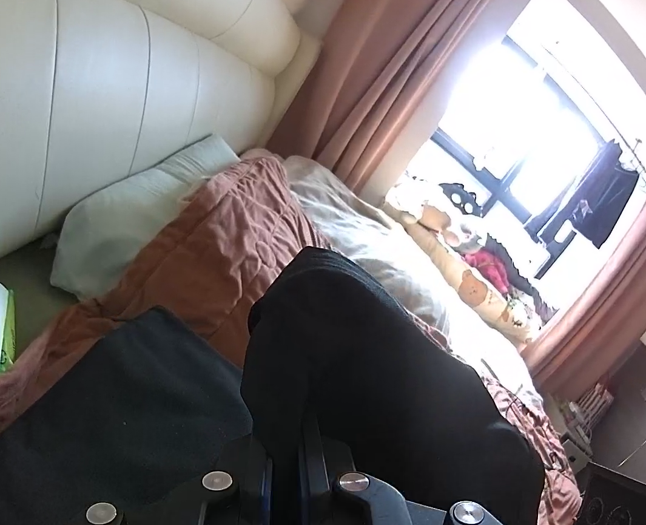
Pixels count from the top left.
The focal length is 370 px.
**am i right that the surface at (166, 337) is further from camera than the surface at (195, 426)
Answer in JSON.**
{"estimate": true}

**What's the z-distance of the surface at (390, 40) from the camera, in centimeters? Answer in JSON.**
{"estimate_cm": 141.5}

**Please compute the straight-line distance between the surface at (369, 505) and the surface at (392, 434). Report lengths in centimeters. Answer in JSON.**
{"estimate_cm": 5.0}

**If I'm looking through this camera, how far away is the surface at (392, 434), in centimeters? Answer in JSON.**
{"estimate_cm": 11.2}

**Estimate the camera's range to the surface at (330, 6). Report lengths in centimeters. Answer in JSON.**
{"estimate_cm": 143.4}

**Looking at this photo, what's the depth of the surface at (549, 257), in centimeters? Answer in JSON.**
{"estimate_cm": 255.9}

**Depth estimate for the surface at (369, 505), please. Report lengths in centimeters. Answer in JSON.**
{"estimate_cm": 6.5}

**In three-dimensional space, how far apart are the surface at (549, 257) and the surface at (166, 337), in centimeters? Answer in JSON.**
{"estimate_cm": 294.6}

